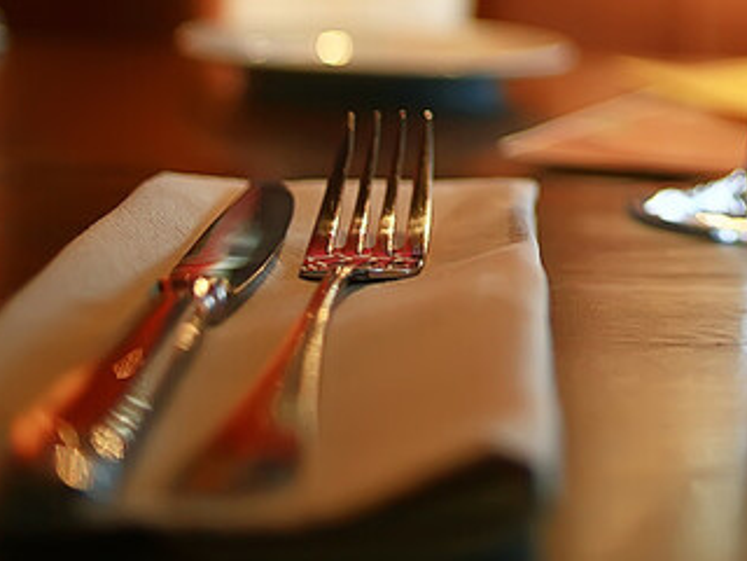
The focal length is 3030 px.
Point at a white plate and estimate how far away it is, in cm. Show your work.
Position in the image: (384, 50)
Edge pixels: (178, 40), (570, 54)
Apparent span = √((570 − 178)² + (54 − 40)²) = 392 px
Actual span ≈ 14.3 cm
Depth = focal length × actual span / apparent span = 3030 × 14.3 / 392 = 110.5 cm
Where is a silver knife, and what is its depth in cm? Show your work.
Position in the image: (150, 351)
Edge pixels: (45, 478), (285, 190)
Apparent span = √((285 − 45)² + (478 − 190)²) = 375 px
Actual span ≈ 6.6 cm
Depth = focal length × actual span / apparent span = 3030 × 6.6 / 375 = 53.3 cm
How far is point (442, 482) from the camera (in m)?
0.484
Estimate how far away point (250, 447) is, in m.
0.502
